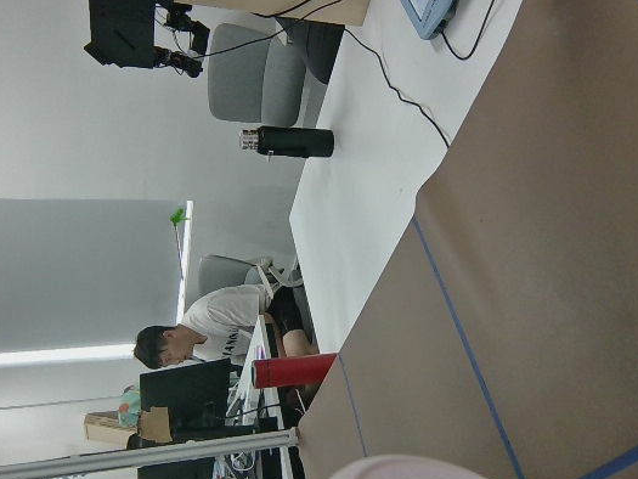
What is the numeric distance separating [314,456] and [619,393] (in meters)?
0.913

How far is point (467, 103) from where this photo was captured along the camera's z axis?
84.6 cm

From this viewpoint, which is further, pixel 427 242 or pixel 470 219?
pixel 427 242

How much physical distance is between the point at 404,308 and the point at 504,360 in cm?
24.3

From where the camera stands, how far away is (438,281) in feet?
2.396

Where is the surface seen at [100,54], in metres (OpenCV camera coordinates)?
(-0.443, -0.376, 1.168)

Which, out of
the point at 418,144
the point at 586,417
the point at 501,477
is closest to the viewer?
the point at 586,417

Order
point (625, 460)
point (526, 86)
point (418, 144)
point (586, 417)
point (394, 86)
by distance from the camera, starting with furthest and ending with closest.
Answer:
point (394, 86)
point (418, 144)
point (526, 86)
point (586, 417)
point (625, 460)

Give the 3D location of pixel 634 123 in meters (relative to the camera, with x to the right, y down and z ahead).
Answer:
(0.251, -0.092, 0.437)

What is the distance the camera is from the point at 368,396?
37.69 inches

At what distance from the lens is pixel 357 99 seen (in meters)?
1.257

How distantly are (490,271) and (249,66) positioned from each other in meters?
2.155

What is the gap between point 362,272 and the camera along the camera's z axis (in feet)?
4.051

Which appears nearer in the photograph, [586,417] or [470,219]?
[586,417]

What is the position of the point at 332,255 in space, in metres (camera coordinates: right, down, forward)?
(0.034, 0.042, 1.420)

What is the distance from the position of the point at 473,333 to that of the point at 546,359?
124 millimetres

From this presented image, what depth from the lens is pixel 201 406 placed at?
2140 millimetres

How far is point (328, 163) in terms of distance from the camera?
4.736 feet

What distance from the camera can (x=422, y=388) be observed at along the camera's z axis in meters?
0.778

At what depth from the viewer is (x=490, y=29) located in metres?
0.790

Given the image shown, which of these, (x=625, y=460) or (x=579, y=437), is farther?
(x=579, y=437)

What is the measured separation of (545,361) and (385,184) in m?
0.634

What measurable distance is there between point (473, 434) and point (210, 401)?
5.416ft
